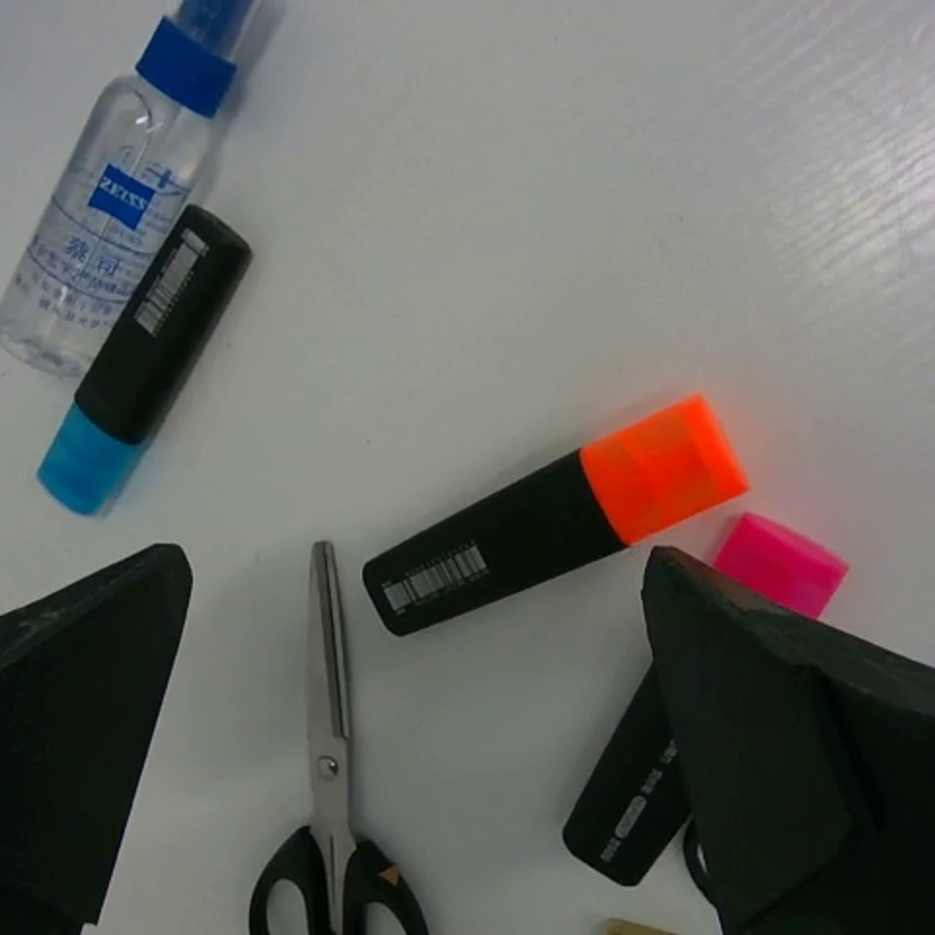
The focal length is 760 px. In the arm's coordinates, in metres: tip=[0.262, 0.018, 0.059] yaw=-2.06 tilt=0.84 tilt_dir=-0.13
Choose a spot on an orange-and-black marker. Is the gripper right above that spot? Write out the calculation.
Orange-and-black marker: at (554, 515)
Going straight down, the gripper lands at: (489, 520)
Gap right in the image: about 0.017 m
Gap up in the image: about 0.002 m
Image right, in the arm's axes = (cos(yaw), sin(yaw)) = (cos(-2.06), sin(-2.06)) = (-0.470, -0.883)
Image up, in the arm's axes = (-sin(yaw), cos(yaw)) = (0.883, -0.470)
Move = gap right * image right + gap up * image up = 0.017 * (-0.470, -0.883) + 0.002 * (0.883, -0.470) = (-0.006, -0.016) m
Target = tip + move = (0.262, 0.018) + (-0.006, -0.016) = (0.256, 0.002) m
Distance to move = sqrt((-0.006)^2 + (-0.016)^2) = 0.017 m
Lined up (within 0.02 m)? 0.017 < 0.02, so yes
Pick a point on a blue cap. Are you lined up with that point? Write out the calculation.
Blue cap: at (187, 67)
Going straight down, the gripper lands at: (489, 520)
Gap right in the image: about -0.079 m
Gap up in the image: about 0.119 m
Image right, in the arm's axes = (cos(yaw), sin(yaw)) = (cos(-2.06), sin(-2.06)) = (-0.470, -0.883)
Image up, in the arm's axes = (-sin(yaw), cos(yaw)) = (0.883, -0.470)
Move = gap right * image right + gap up * image up = -0.079 * (-0.470, -0.883) + 0.119 * (0.883, -0.470) = (0.142, 0.014) m
Target = tip + move = (0.262, 0.018) + (0.142, 0.014) = (0.404, 0.032) m
Distance to move = sqrt(0.142^2 + 0.014^2) = 0.143 m
Lined up (within 0.02 m)? 0.143 >= 0.02, so no
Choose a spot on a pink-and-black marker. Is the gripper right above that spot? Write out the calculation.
Pink-and-black marker: at (778, 565)
Going straight down, the gripper lands at: (489, 520)
Gap right in the image: about 0.068 m
Gap up in the image: about -0.007 m
Image right, in the arm's axes = (cos(yaw), sin(yaw)) = (cos(-2.06), sin(-2.06)) = (-0.470, -0.883)
Image up, in the arm's axes = (-sin(yaw), cos(yaw)) = (0.883, -0.470)
Move = gap right * image right + gap up * image up = 0.068 * (-0.470, -0.883) + (-0.007) * (0.883, -0.470) = (-0.038, -0.057) m
Target = tip + move = (0.262, 0.018) + (-0.038, -0.057) = (0.224, -0.039) m
Distance to move = sqrt((-0.038)^2 + (-0.057)^2) = 0.069 m
Lined up (within 0.02 m)? 0.069 >= 0.02, so no
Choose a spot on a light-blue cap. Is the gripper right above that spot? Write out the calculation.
Light-blue cap: at (92, 462)
Going straight down, the gripper lands at: (489, 520)
Gap right in the image: about -0.132 m
Gap up in the image: about 0.011 m
Image right, in the arm's axes = (cos(yaw), sin(yaw)) = (cos(-2.06), sin(-2.06)) = (-0.470, -0.883)
Image up, in the arm's axes = (-sin(yaw), cos(yaw)) = (0.883, -0.470)
Move = gap right * image right + gap up * image up = -0.132 * (-0.470, -0.883) + 0.011 * (0.883, -0.470) = (0.072, 0.111) m
Target = tip + move = (0.262, 0.018) + (0.072, 0.111) = (0.334, 0.129) m
Distance to move = sqrt(0.072^2 + 0.111^2) = 0.132 m
Lined up (within 0.02 m)? 0.132 >= 0.02, so no
